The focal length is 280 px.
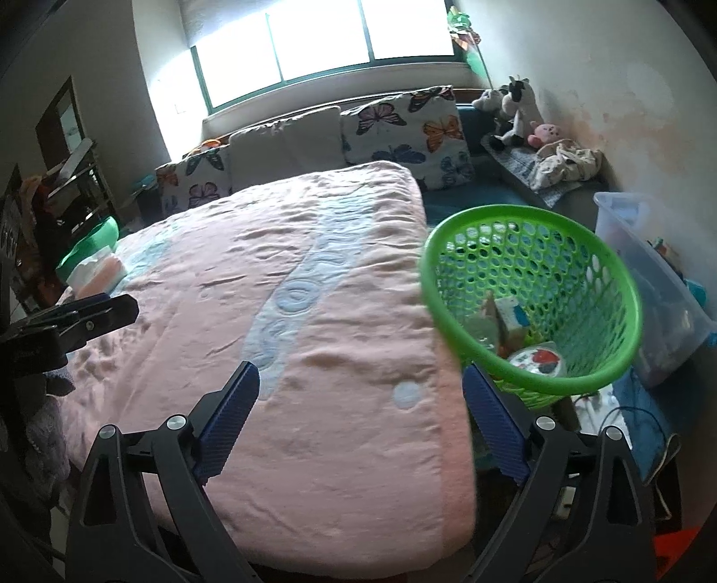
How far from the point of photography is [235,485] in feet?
0.49

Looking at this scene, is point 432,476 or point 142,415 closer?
point 432,476

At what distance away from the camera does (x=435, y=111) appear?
1.02 m

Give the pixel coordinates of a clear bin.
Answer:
[649,287]

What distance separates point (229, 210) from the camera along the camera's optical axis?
1.854 feet

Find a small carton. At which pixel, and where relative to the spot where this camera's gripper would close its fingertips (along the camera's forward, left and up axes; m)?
[511,318], offset (0.236, -0.223, -0.007)

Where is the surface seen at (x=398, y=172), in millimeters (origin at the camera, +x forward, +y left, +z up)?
(526, -77, 238)

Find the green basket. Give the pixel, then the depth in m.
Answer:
[533, 295], 0.389 m

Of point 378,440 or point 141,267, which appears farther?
point 141,267

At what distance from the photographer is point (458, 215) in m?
0.33

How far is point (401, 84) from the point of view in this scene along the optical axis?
60.96 inches

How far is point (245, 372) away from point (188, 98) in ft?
7.75

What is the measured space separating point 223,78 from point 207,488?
2.54m

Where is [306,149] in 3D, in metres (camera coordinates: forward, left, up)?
(1.118, 0.244, 0.633)

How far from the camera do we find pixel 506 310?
14.87 inches

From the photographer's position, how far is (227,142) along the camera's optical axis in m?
1.34

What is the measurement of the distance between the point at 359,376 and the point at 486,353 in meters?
0.10

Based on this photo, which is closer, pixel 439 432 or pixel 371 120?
pixel 439 432

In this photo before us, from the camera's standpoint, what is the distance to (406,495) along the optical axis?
0.440 feet

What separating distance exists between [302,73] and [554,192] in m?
1.94
